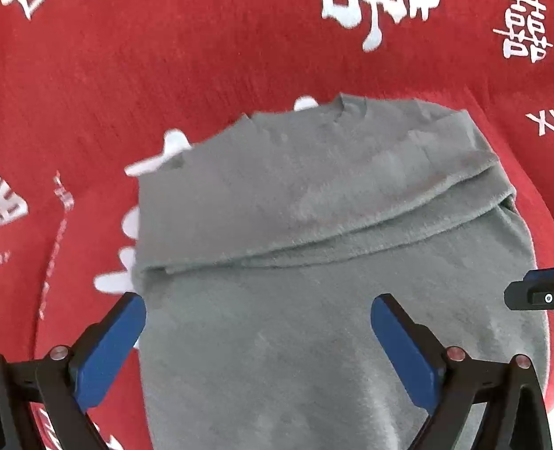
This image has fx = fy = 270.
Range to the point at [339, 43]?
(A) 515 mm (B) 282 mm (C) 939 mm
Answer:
B
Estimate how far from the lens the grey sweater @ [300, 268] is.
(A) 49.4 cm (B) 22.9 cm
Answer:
B
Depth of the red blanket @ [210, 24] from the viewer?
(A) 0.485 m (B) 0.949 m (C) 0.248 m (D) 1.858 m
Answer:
C
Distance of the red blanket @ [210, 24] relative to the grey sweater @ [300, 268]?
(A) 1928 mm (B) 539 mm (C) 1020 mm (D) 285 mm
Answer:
D
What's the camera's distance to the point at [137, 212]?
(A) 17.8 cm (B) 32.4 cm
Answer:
B
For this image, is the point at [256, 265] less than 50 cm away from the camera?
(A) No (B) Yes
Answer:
B
